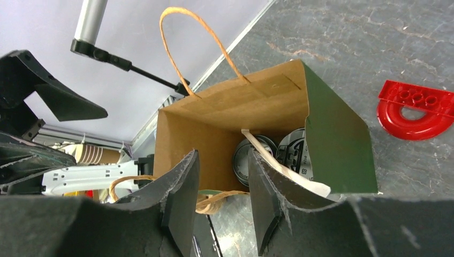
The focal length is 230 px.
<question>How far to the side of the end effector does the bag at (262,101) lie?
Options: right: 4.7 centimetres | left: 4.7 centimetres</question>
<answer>right: 4.7 centimetres</answer>
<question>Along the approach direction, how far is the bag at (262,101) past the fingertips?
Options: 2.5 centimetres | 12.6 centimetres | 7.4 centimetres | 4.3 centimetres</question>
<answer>12.6 centimetres</answer>
